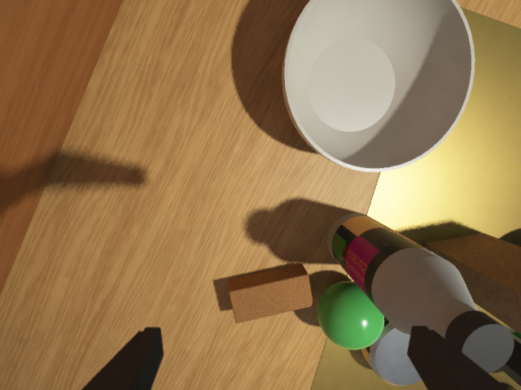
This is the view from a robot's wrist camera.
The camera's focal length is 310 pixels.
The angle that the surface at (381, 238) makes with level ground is 90°.
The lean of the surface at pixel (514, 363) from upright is 0°.
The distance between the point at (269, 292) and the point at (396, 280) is 14 cm.
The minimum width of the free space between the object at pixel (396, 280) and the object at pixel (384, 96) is 5 cm.
